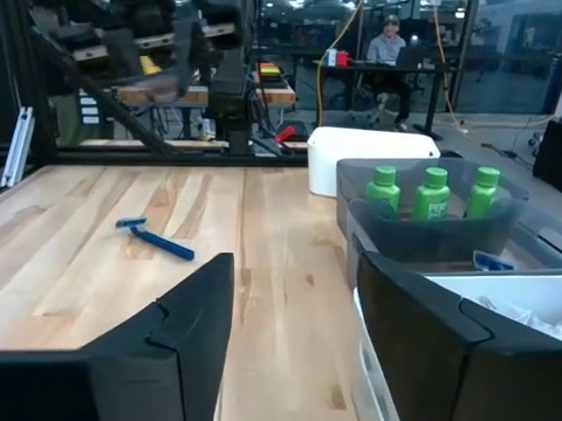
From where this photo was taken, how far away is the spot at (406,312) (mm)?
80 millimeters.
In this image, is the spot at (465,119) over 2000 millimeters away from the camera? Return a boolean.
True
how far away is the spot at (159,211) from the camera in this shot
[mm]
536 millimeters.
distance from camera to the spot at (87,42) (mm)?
377 millimeters.
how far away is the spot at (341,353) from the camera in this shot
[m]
0.311 meters.
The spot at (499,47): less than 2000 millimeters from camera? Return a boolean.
False
